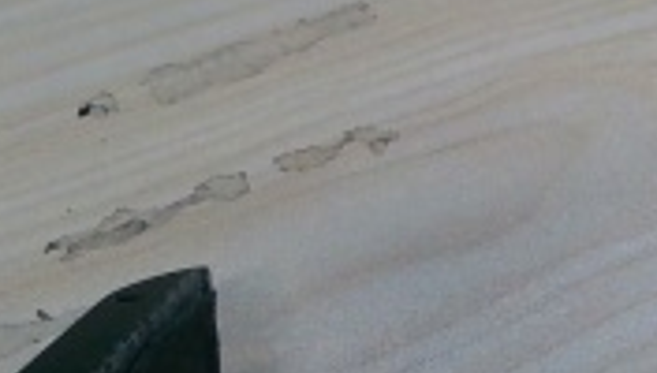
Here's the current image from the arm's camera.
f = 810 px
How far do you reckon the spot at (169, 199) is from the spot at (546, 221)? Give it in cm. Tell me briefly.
Straight line: 5.9 cm.

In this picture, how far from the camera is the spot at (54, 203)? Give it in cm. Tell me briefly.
Depth: 13.5 cm.

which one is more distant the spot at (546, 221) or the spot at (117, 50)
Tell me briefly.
Farther: the spot at (117, 50)

